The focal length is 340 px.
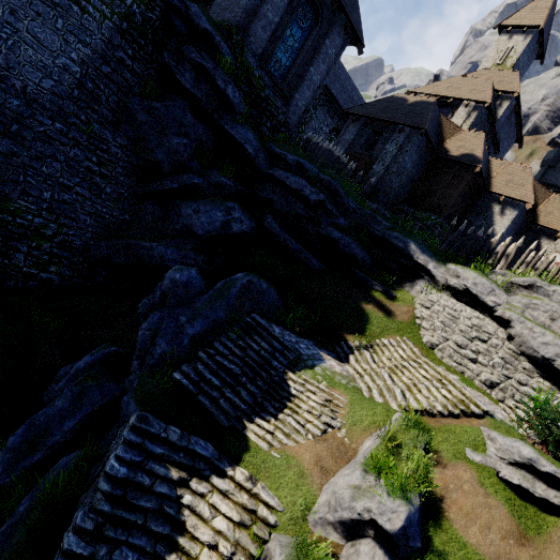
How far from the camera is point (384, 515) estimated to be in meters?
6.55

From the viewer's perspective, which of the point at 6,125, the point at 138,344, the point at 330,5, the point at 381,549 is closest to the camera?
the point at 381,549

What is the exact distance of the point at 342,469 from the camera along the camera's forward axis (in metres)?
8.24

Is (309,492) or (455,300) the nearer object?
(309,492)

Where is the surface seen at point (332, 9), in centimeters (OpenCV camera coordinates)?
(255, -1309, 1753)

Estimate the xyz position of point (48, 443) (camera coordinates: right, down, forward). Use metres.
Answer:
(-6.61, 4.70, 9.51)

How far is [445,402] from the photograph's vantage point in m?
10.5

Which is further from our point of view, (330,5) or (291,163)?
(330,5)

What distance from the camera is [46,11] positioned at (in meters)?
11.9

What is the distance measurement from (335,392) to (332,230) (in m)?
8.30

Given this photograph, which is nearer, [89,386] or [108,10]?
[89,386]

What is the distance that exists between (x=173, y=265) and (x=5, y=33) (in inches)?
355

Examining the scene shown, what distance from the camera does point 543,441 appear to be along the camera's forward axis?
9.58 m

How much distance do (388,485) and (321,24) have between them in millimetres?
20364

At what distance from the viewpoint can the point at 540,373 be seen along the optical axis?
13570mm

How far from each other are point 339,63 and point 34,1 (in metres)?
29.2

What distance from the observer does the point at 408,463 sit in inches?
313

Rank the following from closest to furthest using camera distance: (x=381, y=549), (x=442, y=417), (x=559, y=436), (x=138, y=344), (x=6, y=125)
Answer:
(x=381, y=549) → (x=559, y=436) → (x=442, y=417) → (x=138, y=344) → (x=6, y=125)

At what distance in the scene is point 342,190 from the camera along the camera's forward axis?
56.3 ft

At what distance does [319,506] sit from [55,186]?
14.4 metres

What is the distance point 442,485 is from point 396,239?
1149 cm

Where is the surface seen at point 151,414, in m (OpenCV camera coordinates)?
(-3.11, 3.28, 8.10)

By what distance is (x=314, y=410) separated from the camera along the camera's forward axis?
32.8 ft
